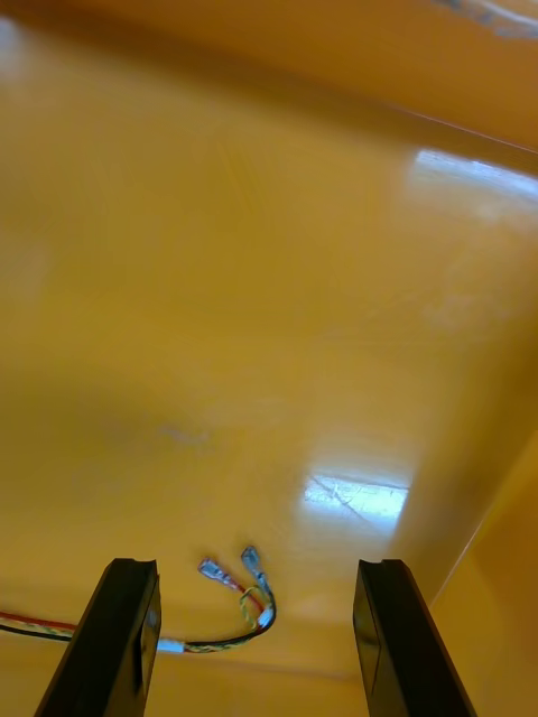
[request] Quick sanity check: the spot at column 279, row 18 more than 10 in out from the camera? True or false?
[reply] false
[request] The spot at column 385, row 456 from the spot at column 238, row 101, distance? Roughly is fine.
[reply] It's about 14 cm.
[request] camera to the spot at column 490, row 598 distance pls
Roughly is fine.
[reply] The depth is 19 cm.
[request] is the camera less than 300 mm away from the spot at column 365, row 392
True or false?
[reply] true
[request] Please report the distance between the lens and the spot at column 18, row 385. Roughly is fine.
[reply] It's 16 cm away.
